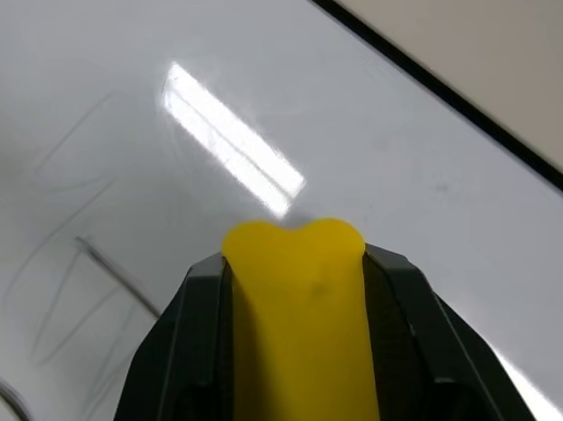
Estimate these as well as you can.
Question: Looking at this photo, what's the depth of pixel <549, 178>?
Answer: about 12.2 centimetres

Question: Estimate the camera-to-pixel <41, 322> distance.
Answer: about 11.9 centimetres

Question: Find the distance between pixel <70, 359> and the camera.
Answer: about 11.6 centimetres

